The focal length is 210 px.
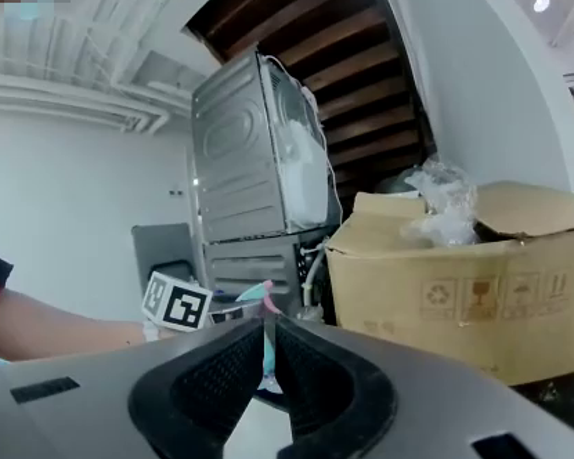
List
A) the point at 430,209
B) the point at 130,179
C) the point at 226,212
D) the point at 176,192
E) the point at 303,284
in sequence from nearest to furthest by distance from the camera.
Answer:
the point at 430,209 < the point at 303,284 < the point at 226,212 < the point at 130,179 < the point at 176,192

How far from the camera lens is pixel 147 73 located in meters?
1.428

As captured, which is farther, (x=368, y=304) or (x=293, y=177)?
(x=293, y=177)

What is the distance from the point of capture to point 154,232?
6.209 feet

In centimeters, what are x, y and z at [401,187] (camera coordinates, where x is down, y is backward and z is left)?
(-22.4, -106.5, -63.6)

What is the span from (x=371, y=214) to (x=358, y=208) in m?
0.058

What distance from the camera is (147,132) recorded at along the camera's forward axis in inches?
79.10

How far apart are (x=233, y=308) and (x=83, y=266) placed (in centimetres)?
209.1

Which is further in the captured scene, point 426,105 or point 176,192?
point 176,192

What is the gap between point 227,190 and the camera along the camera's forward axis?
855 millimetres

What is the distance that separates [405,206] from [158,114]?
229.4 cm

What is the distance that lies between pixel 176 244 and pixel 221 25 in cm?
206.3

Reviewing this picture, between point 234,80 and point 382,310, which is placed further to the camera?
point 234,80

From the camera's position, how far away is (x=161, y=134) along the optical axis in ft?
7.184

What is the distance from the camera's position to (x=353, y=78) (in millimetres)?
1368

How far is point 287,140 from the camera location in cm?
78.6

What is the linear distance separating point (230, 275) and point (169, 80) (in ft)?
6.726

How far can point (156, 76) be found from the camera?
1.507 meters

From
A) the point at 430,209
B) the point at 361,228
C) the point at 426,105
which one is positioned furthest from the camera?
the point at 426,105

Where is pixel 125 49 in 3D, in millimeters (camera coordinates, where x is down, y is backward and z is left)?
(-1292, -941, 1168)

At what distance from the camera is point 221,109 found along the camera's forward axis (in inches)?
32.85

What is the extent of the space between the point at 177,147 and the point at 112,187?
99.1 cm

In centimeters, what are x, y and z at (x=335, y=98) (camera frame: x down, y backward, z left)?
(-113.9, -161.4, -43.8)
